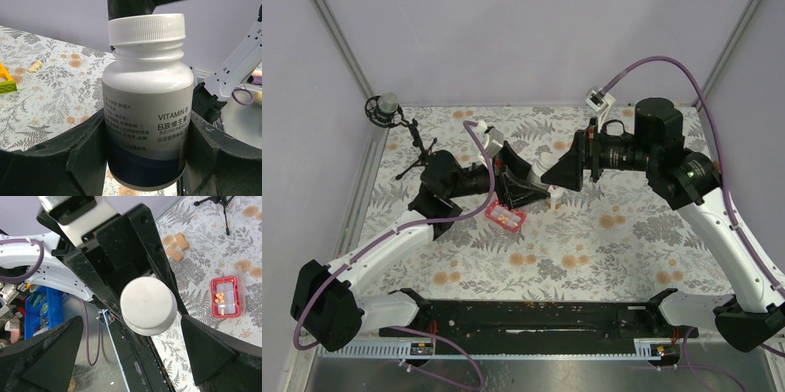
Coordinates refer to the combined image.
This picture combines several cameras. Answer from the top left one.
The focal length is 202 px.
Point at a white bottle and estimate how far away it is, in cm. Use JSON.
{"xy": [146, 89], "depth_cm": 9.1}
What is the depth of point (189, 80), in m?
0.102
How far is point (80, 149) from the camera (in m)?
0.078
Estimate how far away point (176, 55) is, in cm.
9.7
